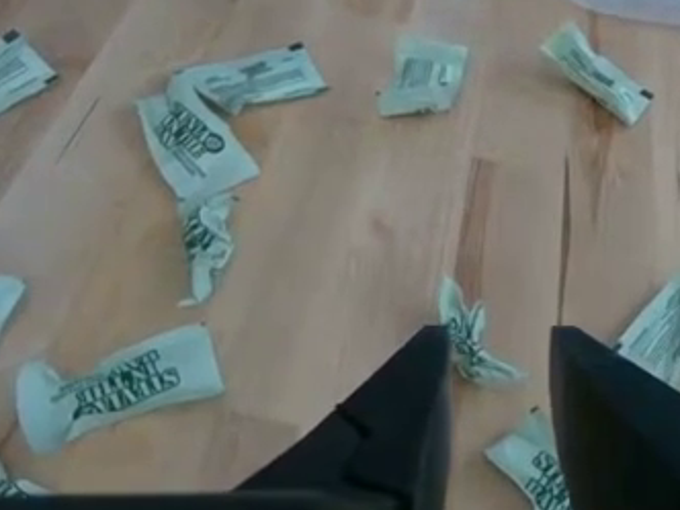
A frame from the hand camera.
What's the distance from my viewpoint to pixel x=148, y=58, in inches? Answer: 12.7 in
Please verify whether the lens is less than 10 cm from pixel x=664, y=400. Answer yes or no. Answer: yes
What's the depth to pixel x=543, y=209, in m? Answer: 0.283 m
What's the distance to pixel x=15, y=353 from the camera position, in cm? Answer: 24.4 cm
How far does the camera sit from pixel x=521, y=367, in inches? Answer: 9.6 in
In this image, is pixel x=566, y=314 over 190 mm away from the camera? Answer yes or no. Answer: yes
